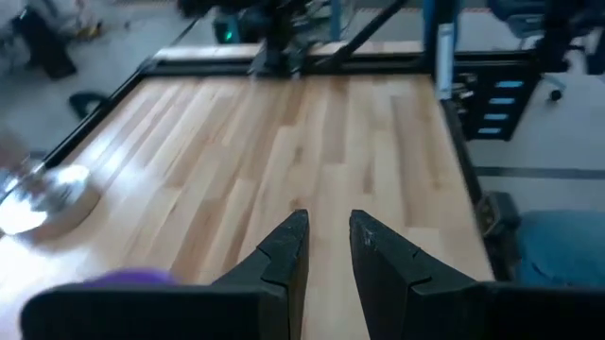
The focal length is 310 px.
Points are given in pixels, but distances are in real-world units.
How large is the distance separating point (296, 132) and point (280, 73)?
0.762ft

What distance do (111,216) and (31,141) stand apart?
8.203ft

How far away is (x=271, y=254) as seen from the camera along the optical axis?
0.071 metres

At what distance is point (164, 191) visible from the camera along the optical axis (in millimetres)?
509

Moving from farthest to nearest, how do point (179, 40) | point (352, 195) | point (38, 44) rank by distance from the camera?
point (179, 40) → point (38, 44) → point (352, 195)

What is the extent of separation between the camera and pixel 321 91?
2.276 feet

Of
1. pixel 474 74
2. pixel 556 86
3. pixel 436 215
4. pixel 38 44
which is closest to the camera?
pixel 436 215

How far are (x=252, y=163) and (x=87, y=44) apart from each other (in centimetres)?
408.0

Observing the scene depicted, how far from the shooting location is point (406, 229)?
0.420 m

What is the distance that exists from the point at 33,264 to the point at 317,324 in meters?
0.407

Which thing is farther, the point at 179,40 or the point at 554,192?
the point at 179,40

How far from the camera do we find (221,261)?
409 mm

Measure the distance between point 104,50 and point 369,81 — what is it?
3.718 meters

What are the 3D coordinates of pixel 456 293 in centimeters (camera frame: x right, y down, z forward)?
(2.3, 1.8, 4.5)

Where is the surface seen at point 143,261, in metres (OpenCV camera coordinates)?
(-0.221, 0.122, 0.417)

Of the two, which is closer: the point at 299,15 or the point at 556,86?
the point at 299,15

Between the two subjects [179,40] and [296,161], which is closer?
[296,161]

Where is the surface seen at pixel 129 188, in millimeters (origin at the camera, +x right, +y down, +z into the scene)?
(-298, 27, 521)

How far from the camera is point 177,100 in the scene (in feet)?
2.347

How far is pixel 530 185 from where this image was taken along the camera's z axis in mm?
1555

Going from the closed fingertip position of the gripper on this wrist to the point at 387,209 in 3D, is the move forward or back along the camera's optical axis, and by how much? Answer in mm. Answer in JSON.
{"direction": "forward", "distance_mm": 337}

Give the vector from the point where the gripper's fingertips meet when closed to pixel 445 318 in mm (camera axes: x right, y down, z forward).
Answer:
(12, 4, -62)

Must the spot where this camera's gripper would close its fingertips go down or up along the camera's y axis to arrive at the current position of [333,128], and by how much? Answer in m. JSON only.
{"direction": "up", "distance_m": 0.103}

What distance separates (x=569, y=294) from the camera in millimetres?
36

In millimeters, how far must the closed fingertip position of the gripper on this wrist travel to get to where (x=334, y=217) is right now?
338

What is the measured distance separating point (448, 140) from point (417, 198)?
0.514ft

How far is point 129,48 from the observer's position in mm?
3309
